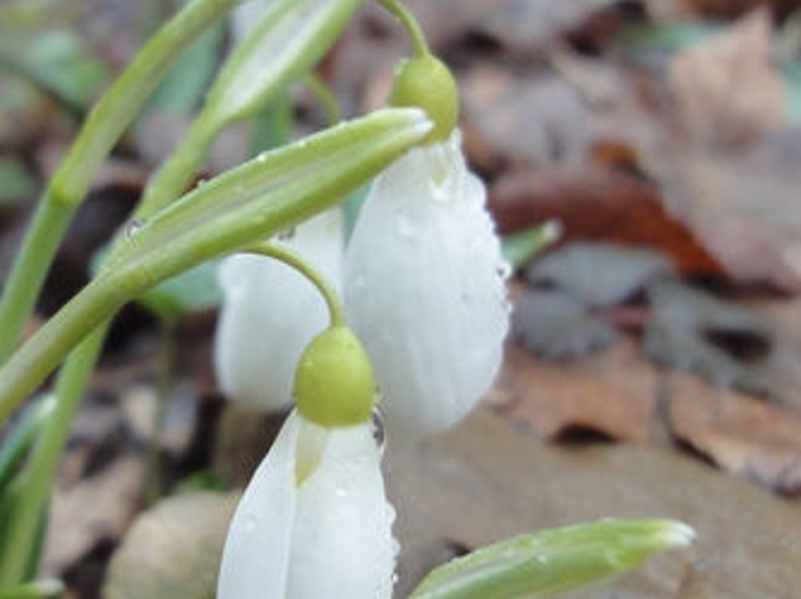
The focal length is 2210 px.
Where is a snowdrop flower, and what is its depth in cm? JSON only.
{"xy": [308, 566], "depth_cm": 12.9}
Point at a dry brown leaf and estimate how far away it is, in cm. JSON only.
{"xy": [600, 212], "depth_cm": 23.2}
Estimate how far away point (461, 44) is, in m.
0.320
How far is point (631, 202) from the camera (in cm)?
22.9
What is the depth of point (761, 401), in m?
0.211
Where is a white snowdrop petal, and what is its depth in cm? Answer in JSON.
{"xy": [257, 590], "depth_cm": 12.9}
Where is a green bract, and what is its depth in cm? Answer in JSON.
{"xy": [207, 236], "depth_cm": 12.9}
